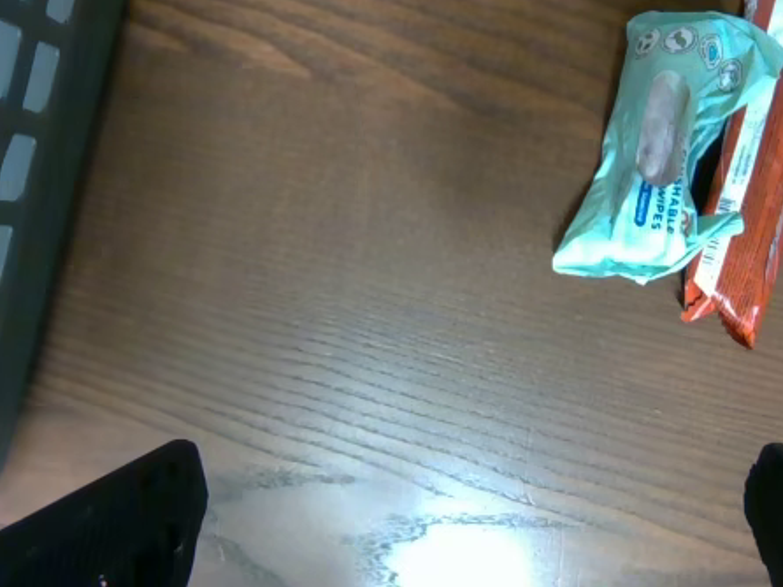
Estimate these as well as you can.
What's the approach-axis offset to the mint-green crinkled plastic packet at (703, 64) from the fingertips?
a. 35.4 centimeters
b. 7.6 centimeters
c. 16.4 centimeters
c
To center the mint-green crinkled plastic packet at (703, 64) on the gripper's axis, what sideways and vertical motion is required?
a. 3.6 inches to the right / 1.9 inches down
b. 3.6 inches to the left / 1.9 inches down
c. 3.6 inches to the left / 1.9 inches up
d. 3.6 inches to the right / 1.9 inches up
d
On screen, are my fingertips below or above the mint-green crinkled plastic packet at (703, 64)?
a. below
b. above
a
